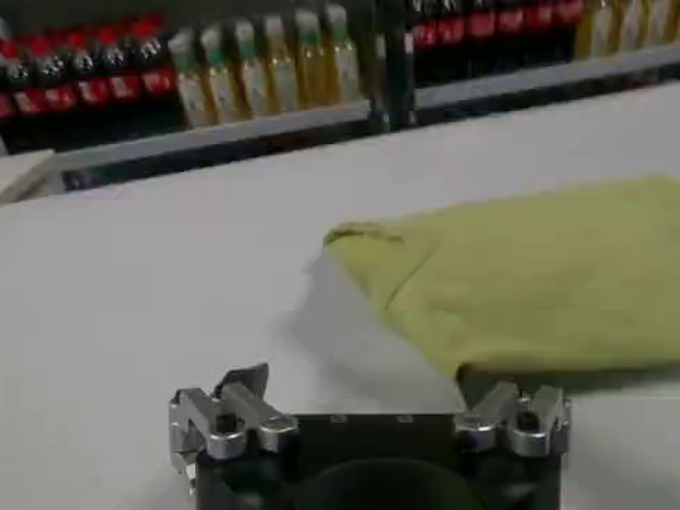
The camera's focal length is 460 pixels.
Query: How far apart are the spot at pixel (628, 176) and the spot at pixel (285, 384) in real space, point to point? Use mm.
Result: ~383 millimetres
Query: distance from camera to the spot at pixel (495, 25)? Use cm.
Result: ~108.5 centimetres
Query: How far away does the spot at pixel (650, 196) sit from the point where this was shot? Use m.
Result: ~0.366 metres
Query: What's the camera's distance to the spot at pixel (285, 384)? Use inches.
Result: ~10.3 inches
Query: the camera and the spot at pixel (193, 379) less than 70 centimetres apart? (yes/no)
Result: yes
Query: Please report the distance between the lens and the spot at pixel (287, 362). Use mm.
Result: ~276 millimetres
